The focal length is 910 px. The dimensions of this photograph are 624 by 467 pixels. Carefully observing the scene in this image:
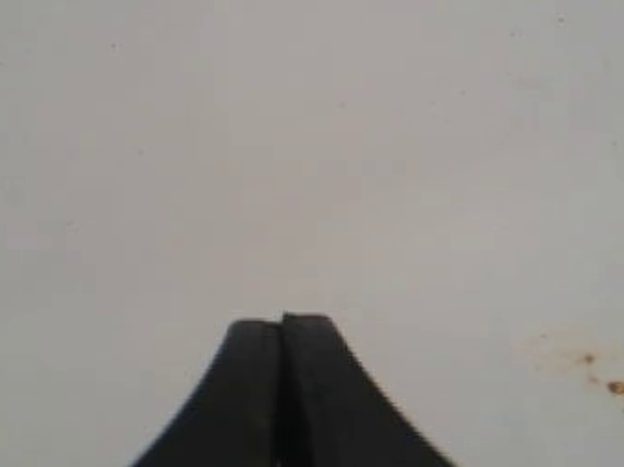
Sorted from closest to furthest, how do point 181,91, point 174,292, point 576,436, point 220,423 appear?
point 220,423 → point 576,436 → point 174,292 → point 181,91

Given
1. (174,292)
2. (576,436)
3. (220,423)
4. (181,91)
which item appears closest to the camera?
(220,423)

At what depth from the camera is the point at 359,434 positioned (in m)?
0.087

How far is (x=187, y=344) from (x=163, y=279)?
0.101ft

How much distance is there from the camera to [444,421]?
277 millimetres

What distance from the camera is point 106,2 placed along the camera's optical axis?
1.419 ft

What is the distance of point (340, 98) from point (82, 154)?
11.6 centimetres

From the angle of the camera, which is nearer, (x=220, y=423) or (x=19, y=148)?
(x=220, y=423)

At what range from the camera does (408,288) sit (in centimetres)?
30.4

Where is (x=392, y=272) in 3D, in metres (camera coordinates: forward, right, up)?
(0.310, 0.027, -0.013)

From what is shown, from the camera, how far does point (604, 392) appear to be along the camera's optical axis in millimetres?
266

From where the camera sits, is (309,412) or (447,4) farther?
(447,4)

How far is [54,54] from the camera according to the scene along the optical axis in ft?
1.397

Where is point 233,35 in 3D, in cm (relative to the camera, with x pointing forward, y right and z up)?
(39.5, -3.5, 8.7)

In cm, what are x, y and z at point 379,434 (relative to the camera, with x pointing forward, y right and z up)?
(8.7, 0.6, -1.9)

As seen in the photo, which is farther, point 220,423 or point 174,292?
point 174,292

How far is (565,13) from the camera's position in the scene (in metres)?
0.345

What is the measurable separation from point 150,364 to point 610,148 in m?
0.174

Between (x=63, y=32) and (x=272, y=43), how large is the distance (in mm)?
114

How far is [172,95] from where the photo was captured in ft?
1.275

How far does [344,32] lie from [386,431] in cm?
30.6

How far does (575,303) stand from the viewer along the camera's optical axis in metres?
0.282

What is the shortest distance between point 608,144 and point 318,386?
0.239 metres
